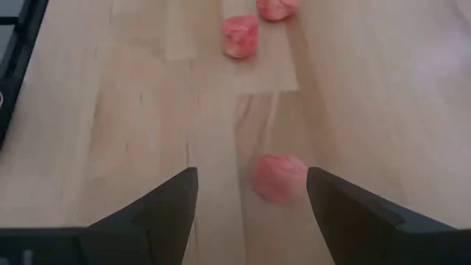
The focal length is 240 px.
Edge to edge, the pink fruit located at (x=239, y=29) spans 2.3 centimeters.
